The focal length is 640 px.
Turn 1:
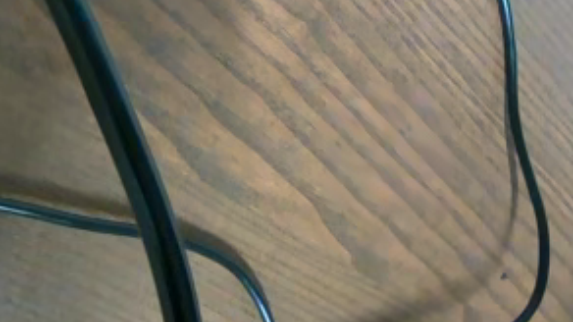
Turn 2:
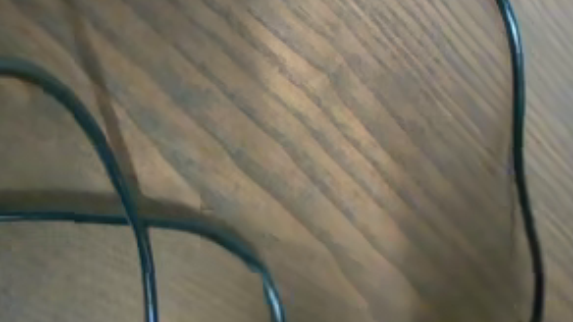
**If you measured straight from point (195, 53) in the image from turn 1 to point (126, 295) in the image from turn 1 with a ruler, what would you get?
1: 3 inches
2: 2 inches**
1: 3 inches

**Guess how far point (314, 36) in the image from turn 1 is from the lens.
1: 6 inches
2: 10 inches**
2: 10 inches

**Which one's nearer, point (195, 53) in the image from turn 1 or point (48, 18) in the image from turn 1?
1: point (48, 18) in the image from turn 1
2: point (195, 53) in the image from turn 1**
1: point (48, 18) in the image from turn 1

